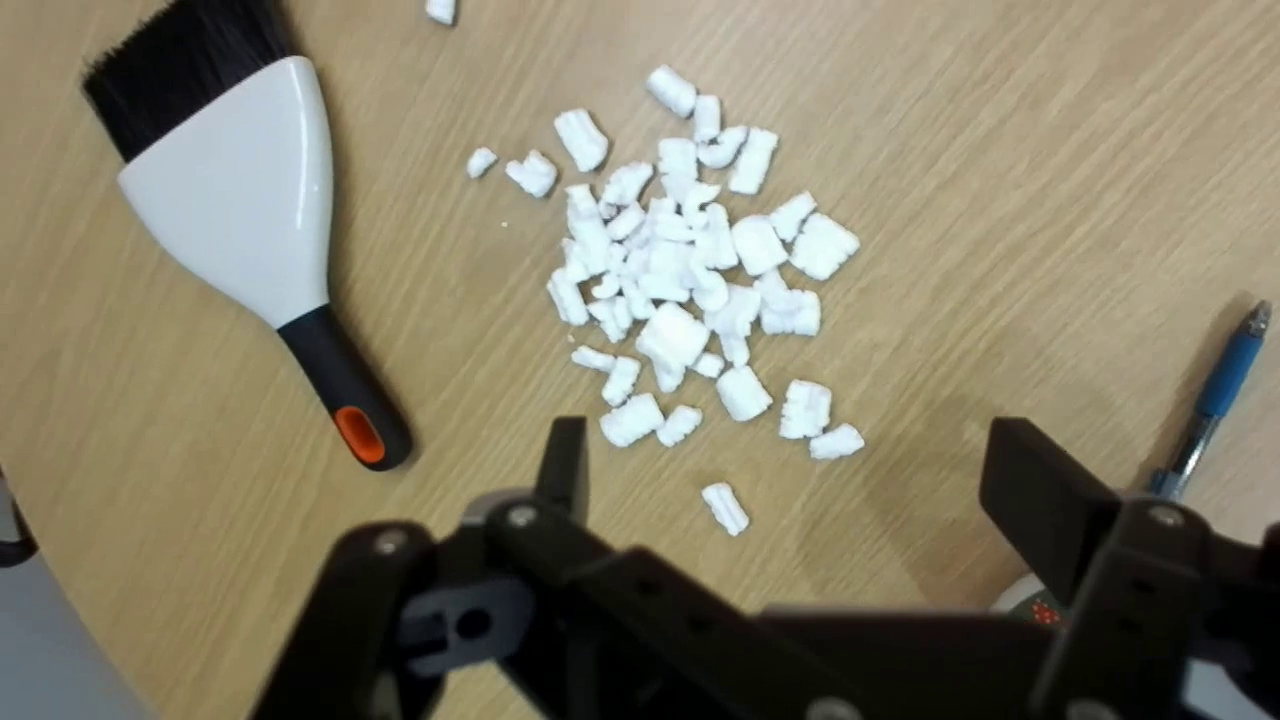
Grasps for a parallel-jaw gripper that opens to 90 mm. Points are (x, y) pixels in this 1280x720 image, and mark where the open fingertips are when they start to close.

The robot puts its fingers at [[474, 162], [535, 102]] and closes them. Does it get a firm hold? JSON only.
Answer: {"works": false, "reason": "misses"}

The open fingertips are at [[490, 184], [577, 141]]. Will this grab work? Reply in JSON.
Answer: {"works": true}

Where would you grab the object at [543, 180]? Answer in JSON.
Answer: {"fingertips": [[489, 188], [586, 155]]}

